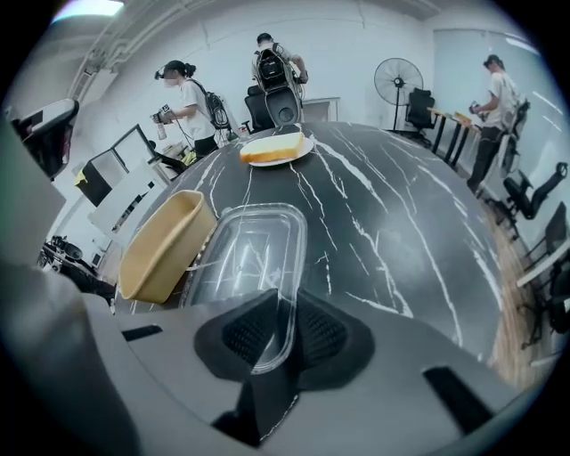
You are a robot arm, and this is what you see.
Query: What is the direct line distance between the table located at (401, 223) and the lid located at (249, 255)? I need it in centimetres.
Result: 17 cm
Query: which is deeper the lid located at (249, 255) or pixel (188, 153)
Result: pixel (188, 153)
Query: Distance from pixel (312, 249) to pixel (191, 277)? I need it in centimetres.
Result: 15 cm
Query: Need depth of the table located at (401, 223) from the camera. I need it in centimetres.
Result: 12 cm
